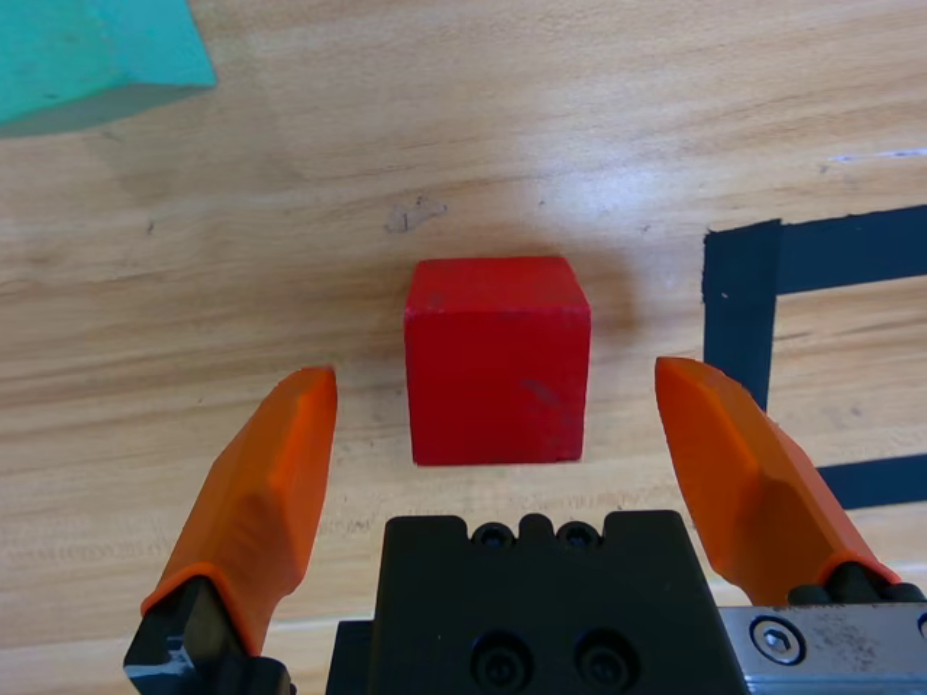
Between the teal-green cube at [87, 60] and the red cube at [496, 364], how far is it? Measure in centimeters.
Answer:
9.4 cm
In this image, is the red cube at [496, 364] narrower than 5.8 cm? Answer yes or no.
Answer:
Yes
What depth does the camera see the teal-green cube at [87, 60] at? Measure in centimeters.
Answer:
9.9 cm
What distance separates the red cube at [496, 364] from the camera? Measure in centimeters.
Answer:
12.3 cm
